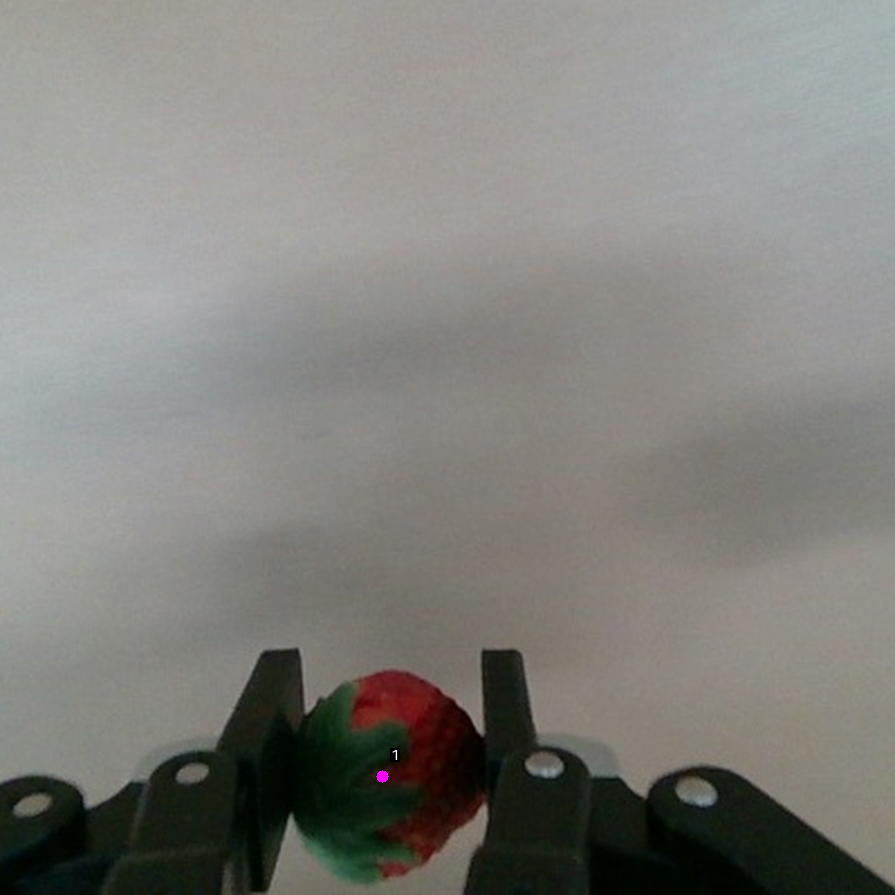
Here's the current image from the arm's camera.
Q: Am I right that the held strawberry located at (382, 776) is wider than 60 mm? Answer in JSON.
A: {"estimate": false}
